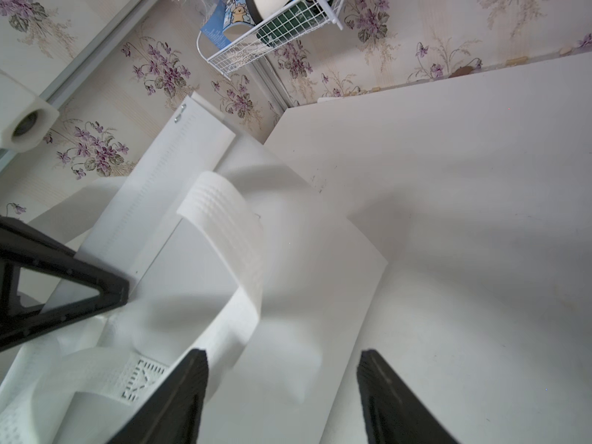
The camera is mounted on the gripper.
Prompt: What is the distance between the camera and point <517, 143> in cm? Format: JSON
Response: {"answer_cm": 33.2}

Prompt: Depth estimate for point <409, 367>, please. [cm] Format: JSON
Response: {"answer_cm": 26.7}

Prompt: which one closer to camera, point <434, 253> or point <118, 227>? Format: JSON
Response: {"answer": "point <118, 227>"}

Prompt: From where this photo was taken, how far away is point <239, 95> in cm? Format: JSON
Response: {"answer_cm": 68.7}

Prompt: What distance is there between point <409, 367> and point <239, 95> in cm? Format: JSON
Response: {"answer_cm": 69.0}

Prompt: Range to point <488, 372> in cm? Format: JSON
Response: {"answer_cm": 23.7}

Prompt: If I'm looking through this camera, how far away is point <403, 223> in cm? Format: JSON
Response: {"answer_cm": 35.5}

